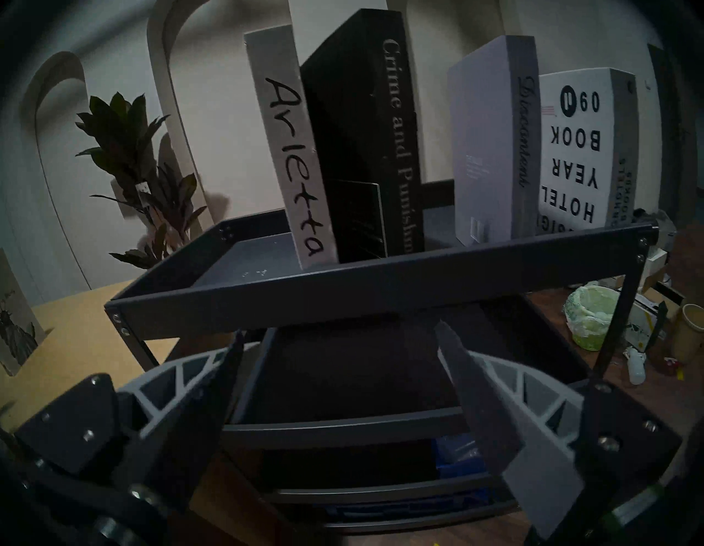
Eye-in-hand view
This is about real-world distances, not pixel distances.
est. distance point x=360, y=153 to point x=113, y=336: 60 centimetres
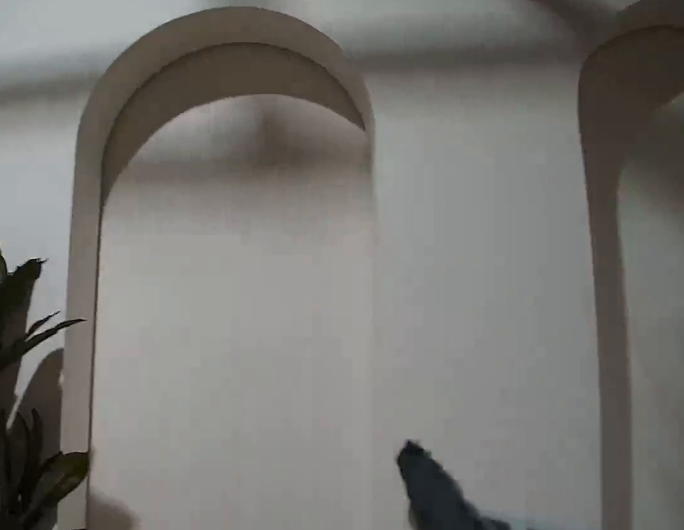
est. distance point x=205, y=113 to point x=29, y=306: 77 centimetres
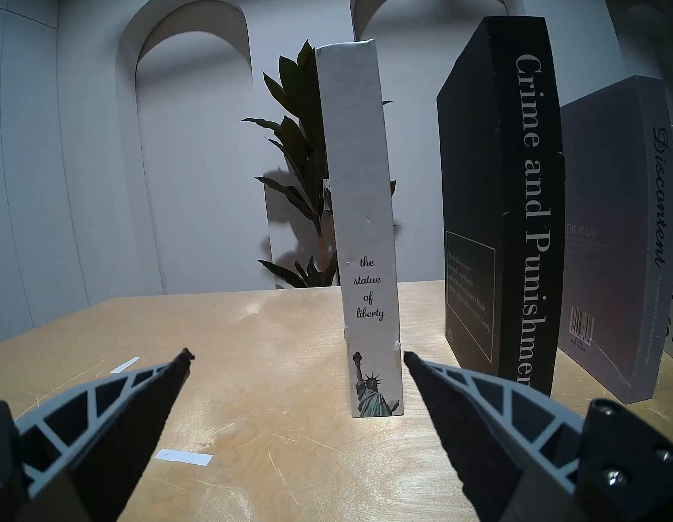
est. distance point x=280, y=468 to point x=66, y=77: 235 centimetres
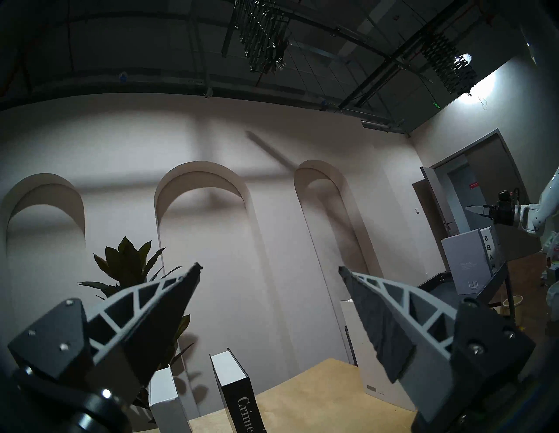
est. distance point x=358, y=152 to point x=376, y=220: 99 centimetres
